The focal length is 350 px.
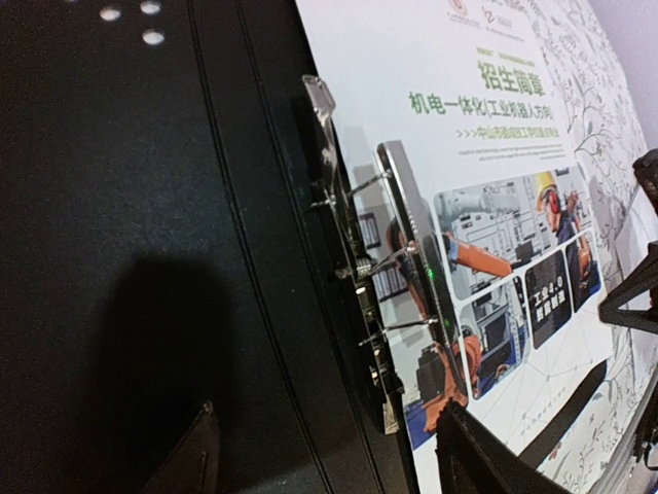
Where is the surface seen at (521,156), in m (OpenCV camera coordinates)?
(0.114, -0.050, 0.179)

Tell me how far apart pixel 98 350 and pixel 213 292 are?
0.04 m

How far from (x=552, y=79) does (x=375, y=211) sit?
229 millimetres

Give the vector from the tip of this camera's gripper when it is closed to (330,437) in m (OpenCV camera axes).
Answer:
(0.001, 0.016, 0.018)

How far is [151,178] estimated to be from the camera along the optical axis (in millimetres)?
95

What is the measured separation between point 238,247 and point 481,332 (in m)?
0.11

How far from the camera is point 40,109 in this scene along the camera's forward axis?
8.0cm

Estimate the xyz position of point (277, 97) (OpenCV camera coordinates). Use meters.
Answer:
(-0.017, -0.051, 0.116)

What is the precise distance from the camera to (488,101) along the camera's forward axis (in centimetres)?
17.1

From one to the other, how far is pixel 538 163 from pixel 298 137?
0.16m

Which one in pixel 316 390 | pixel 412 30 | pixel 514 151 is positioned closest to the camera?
pixel 316 390

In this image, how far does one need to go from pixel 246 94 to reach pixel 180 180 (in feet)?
0.12

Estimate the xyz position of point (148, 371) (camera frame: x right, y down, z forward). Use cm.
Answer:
(-5.2, 3.8, 8.9)

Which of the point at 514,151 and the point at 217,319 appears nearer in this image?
the point at 217,319

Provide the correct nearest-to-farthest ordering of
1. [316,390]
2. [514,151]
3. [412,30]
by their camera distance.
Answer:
[316,390], [412,30], [514,151]

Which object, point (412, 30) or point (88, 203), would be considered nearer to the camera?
point (88, 203)

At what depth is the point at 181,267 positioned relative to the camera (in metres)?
0.10

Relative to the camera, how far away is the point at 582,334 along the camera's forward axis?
198mm

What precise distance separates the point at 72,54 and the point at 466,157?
16.9cm

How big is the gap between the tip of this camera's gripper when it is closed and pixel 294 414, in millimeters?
18

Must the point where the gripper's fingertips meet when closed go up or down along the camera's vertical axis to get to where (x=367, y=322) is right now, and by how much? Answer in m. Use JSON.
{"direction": "up", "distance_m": 0.025}

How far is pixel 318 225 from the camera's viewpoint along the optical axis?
0.12 meters

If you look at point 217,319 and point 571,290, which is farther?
point 571,290

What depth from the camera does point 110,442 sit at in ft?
0.26

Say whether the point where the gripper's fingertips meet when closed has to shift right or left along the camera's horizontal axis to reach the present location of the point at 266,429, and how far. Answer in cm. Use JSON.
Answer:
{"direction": "left", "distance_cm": 2.0}

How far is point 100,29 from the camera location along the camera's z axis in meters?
0.09

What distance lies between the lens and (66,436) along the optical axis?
74mm
